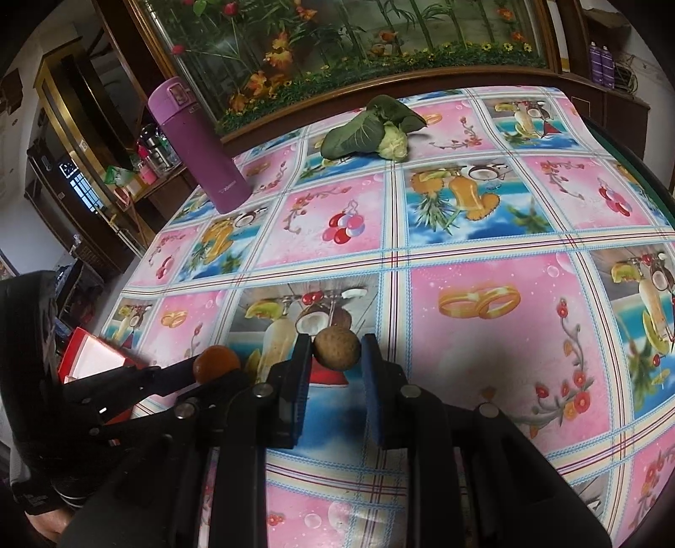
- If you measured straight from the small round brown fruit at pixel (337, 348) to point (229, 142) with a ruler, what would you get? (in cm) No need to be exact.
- About 141 centimetres
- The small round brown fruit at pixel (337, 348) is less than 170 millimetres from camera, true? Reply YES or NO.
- YES
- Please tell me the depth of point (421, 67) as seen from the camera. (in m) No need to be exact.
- About 0.78 metres
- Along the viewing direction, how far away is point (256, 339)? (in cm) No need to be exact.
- About 19 centimetres
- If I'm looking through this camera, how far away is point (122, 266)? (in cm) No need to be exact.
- About 281 centimetres
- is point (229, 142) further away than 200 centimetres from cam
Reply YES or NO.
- NO
